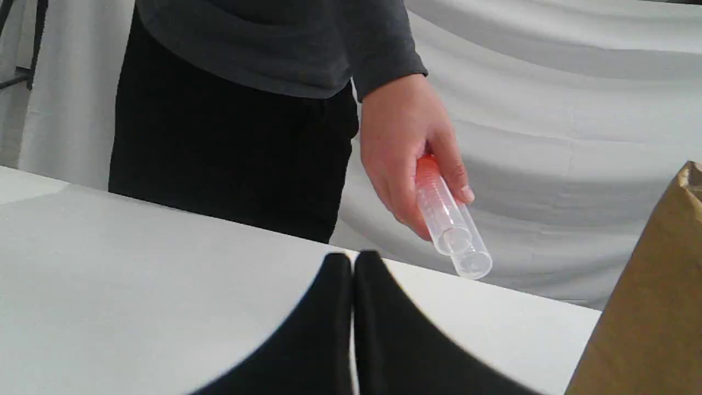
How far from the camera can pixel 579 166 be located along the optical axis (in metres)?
1.228

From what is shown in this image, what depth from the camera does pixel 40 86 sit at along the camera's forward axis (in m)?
1.198

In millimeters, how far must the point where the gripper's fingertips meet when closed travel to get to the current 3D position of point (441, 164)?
321

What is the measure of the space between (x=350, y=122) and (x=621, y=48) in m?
0.788

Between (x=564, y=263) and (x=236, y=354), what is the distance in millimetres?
1111

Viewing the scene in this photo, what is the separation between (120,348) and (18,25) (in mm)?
1239

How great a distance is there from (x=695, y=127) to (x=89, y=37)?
1.479 meters

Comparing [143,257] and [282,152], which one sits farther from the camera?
[282,152]

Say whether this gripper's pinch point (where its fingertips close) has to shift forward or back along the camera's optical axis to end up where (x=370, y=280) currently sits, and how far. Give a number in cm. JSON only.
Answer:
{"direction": "back", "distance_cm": 2.2}

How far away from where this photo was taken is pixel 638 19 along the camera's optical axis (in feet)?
3.801

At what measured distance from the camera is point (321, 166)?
2.519 ft

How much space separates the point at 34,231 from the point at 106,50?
2.661ft

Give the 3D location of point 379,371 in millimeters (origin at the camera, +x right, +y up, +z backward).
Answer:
(5, -27, -67)

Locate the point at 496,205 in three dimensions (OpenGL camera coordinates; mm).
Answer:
(391, -95, -1286)

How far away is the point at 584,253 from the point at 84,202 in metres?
1.188

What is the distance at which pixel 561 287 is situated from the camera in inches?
53.52

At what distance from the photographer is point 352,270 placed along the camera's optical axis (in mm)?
105

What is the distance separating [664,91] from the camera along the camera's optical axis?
1.198 m

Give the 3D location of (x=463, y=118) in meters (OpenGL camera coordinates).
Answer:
(0.298, 0.128, -1.250)

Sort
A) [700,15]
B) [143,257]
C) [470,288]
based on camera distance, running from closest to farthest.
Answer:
1. [143,257]
2. [470,288]
3. [700,15]

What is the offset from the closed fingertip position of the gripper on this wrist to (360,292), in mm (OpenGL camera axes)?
(1, 6, 27)

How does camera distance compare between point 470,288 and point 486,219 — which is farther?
point 486,219

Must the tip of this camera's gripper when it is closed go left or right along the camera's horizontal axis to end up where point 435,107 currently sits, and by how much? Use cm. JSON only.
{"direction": "right", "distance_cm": 7.9}

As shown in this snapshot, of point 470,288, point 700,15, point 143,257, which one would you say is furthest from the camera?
point 700,15

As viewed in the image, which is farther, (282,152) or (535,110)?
(535,110)

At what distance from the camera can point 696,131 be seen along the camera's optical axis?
1.186 metres

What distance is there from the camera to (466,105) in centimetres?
124.9
